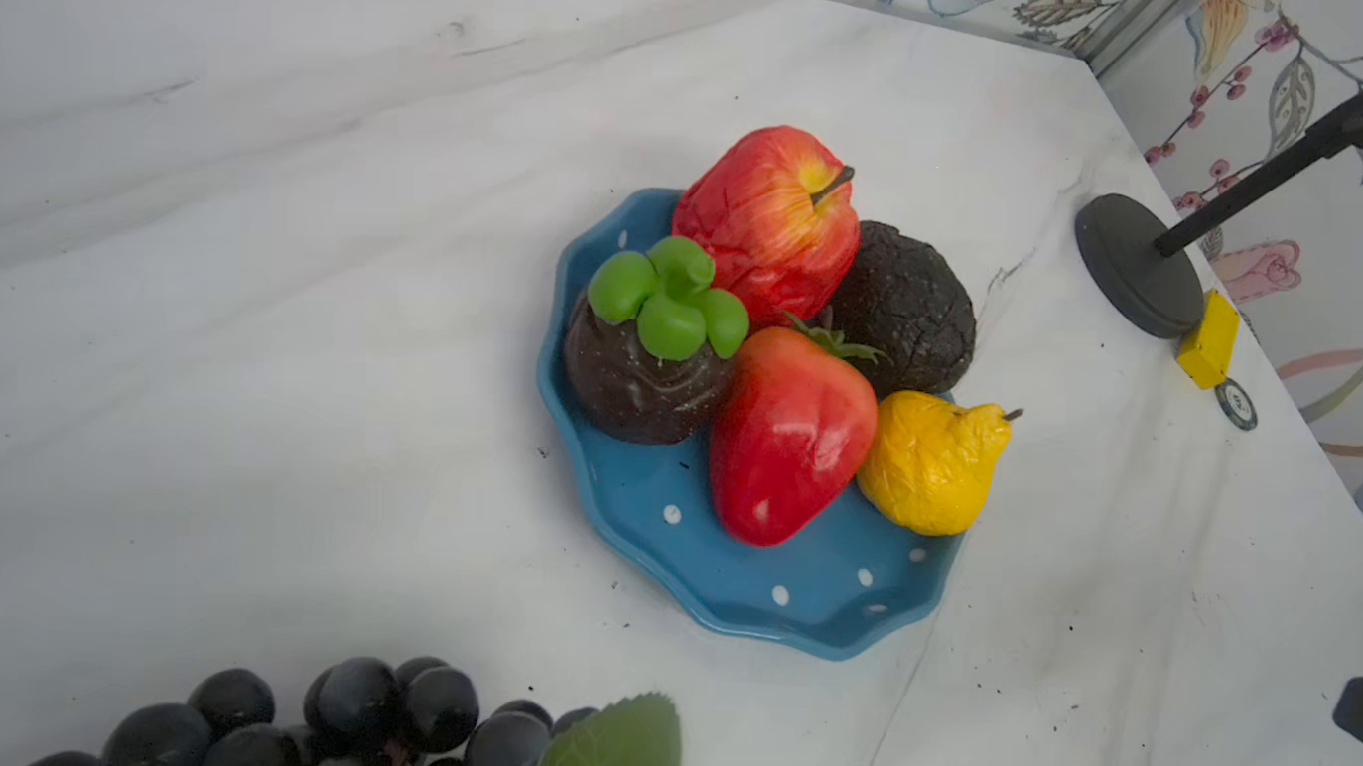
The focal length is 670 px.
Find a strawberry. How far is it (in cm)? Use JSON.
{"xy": [793, 434], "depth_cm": 22.6}
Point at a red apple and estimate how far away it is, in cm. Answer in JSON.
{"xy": [766, 210], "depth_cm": 23.3}
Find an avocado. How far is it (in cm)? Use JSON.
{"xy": [898, 305], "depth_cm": 26.8}
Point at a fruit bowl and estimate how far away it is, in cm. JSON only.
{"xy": [839, 586], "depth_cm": 26.5}
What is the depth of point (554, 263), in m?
0.278
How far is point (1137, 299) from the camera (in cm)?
45.4
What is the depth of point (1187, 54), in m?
0.618
